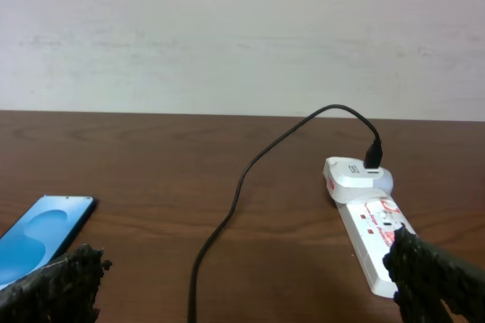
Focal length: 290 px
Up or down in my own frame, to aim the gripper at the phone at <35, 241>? down
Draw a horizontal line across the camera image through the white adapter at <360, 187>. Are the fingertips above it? no
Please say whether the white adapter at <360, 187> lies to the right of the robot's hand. yes
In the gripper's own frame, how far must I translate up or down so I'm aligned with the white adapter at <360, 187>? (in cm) down: 9 centimeters
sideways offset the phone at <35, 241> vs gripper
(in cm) left: 21 centimeters
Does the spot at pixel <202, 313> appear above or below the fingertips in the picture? below
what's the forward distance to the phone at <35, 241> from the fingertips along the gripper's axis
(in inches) about 7 inches
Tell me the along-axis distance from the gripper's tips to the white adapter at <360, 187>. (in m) about 0.22 meters
